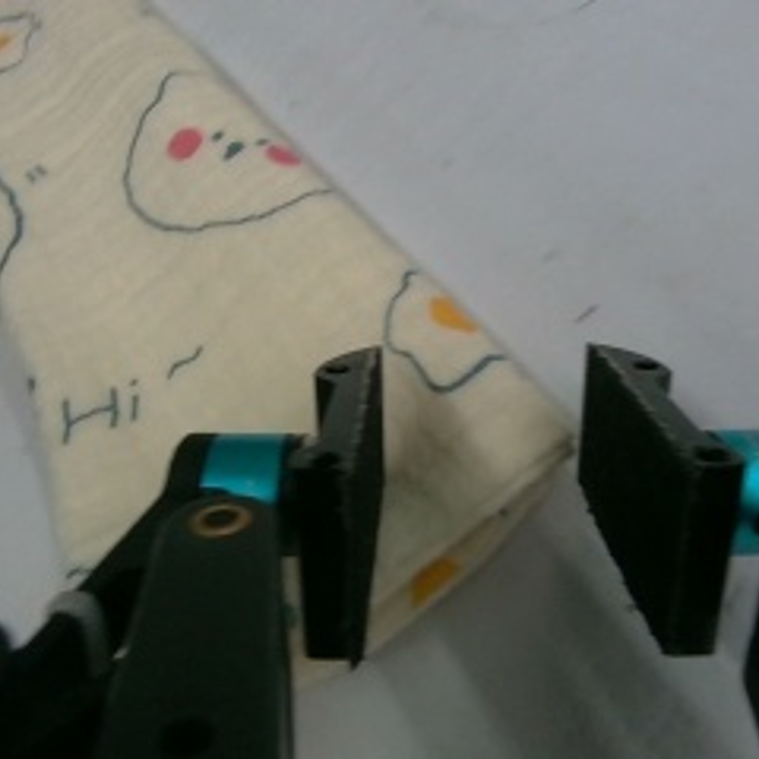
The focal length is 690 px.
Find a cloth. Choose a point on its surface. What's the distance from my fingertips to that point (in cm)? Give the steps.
Where the fingertips would meet: at (467, 418), depth ~ 11.2 cm
Cloth: at (185, 270), depth ~ 12.5 cm
Forward = object depth - fingertip depth = 12.5 - 11.2 = 1.3 cm
Right of the fingertips ~ -5.0 cm
Down from the fingertips ~ -2.6 cm
Distance = sqrt(forward**2 + right**2 + down**2) = sqrt(1.3**2 + (-5.0)**2 + (-2.6)**2) = 5.8 cm
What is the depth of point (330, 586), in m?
0.070
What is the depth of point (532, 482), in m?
0.092
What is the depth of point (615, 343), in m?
0.118
